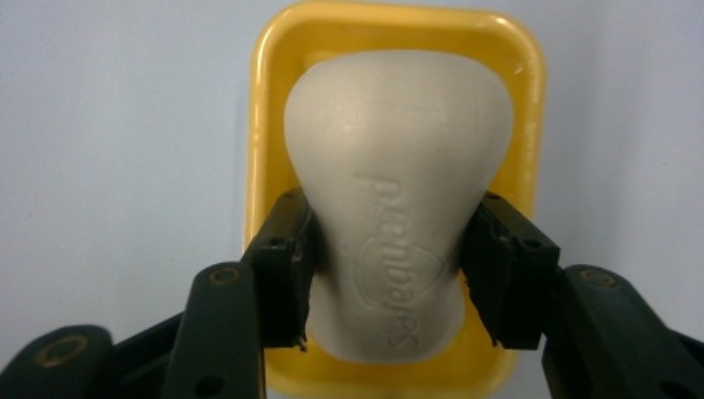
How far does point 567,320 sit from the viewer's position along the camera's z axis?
6.5cm

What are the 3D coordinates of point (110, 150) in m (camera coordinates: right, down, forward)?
(-0.100, -0.020, 0.149)

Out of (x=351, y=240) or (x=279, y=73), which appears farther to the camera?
(x=279, y=73)

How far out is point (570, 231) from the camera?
0.157 m

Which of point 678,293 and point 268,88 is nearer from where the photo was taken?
point 268,88

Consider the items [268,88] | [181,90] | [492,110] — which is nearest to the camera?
[492,110]

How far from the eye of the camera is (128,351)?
0.199 ft

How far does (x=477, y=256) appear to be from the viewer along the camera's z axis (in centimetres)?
8.7

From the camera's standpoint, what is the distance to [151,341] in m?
0.063

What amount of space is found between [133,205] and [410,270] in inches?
5.00

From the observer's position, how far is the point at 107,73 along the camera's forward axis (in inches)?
5.75

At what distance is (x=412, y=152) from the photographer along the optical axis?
7.0 centimetres

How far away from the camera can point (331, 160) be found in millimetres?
75

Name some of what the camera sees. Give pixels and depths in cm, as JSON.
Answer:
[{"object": "yellow soap dish", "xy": [259, 125], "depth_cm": 11.6}]

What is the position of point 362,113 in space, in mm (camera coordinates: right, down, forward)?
(2, -17, 70)

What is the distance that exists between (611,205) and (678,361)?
128 mm

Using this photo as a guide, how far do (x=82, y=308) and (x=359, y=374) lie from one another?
4.92 inches

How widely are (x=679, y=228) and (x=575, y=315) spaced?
0.142 meters
